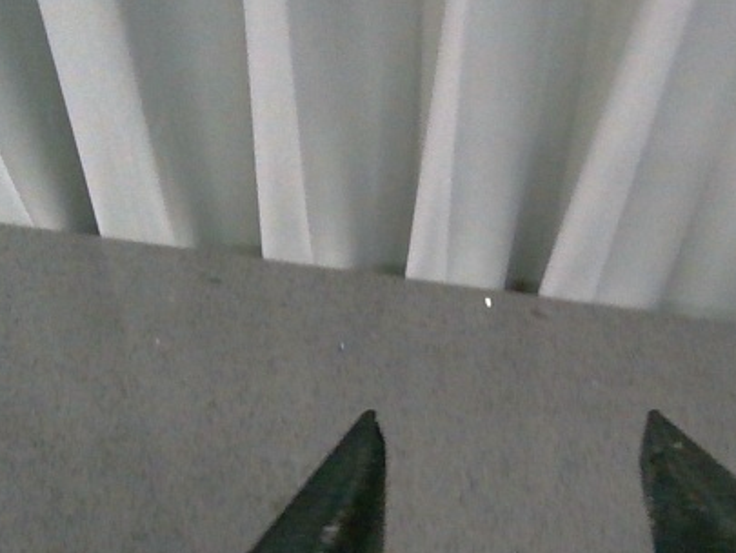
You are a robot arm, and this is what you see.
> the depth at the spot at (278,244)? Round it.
65 cm
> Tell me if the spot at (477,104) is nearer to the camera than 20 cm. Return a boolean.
false
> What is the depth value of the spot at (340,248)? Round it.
64 cm
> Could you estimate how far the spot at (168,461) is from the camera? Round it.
49 cm
